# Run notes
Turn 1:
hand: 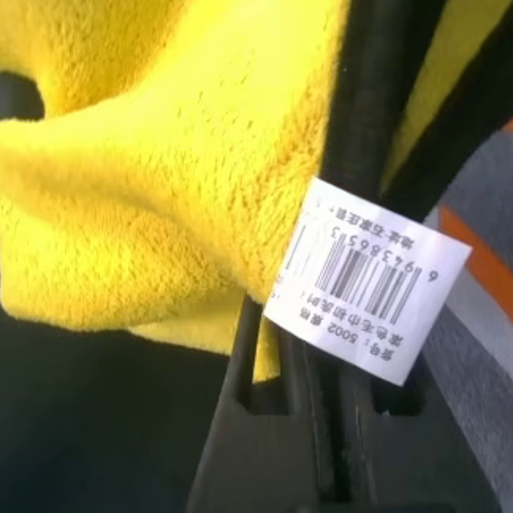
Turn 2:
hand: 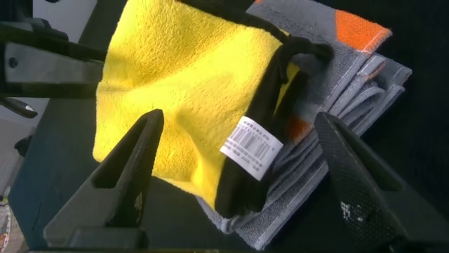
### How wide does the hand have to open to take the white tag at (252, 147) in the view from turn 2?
1.1 inches

